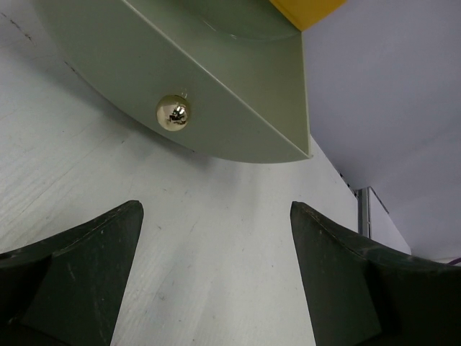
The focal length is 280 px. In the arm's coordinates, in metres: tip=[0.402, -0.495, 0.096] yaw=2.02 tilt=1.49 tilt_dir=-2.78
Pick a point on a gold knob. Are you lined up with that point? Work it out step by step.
Gold knob: at (173, 108)
Spot straight below the gripper: (142, 240)
Error right in the image ≈ -0.026 m, after correcting for the viewing angle (in raw pixels, the point is right of the landing spot)
Error up in the image ≈ 0.061 m
Image right, in the arm's axes = (cos(yaw), sin(yaw)) = (cos(2.02), sin(2.02)) = (-0.434, 0.901)
Image up, in the arm's axes = (-sin(yaw), cos(yaw)) = (-0.901, -0.434)
Move = error right × image right + error up × image up = -0.026 × (-0.434, 0.901) + 0.061 × (-0.901, -0.434) = (-0.044, -0.050) m
Goal = tip + move = (0.402, -0.495) + (-0.044, -0.050) = (0.358, -0.545) m
Length of the move = √((-0.044)² + (-0.050)²) = 0.067 m
Lined up (within 0.02 m)? 0.067 ≥ 0.02, so no
